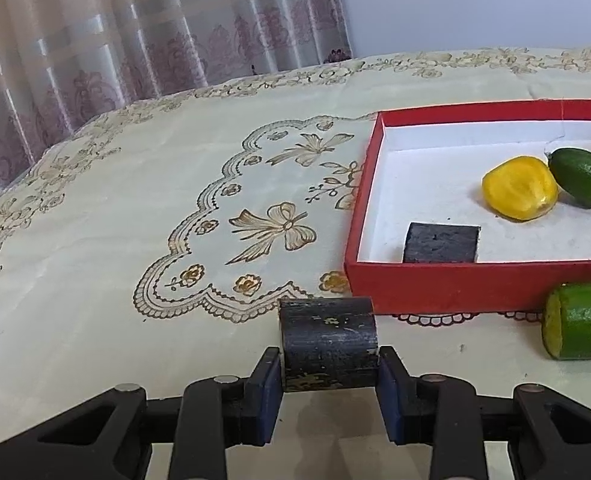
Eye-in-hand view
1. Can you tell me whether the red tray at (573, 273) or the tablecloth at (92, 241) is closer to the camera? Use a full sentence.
Out of the red tray at (573, 273) and the tablecloth at (92, 241), closest to the camera is the red tray.
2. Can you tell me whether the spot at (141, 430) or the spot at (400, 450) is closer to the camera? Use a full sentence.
Out of the spot at (141, 430) and the spot at (400, 450), closest to the camera is the spot at (141, 430).
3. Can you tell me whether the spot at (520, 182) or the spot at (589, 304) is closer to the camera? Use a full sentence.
Out of the spot at (520, 182) and the spot at (589, 304), closest to the camera is the spot at (589, 304).
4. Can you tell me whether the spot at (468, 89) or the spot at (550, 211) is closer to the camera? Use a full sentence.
Out of the spot at (468, 89) and the spot at (550, 211), closest to the camera is the spot at (550, 211).
